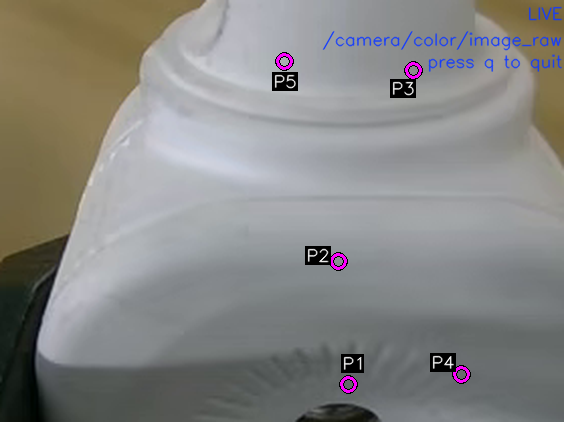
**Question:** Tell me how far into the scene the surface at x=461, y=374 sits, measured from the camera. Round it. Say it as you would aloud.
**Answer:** Seven centimetres.

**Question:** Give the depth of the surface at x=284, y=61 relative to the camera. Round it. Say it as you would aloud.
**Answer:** Six centimetres.

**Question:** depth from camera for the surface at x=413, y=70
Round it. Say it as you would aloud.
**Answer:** Seven centimetres.

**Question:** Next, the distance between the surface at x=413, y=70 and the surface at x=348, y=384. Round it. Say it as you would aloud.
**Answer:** Three centimetres.

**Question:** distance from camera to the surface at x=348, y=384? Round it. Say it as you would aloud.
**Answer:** Seven centimetres.

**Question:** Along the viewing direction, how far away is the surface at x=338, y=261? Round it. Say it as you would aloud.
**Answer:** Six centimetres.

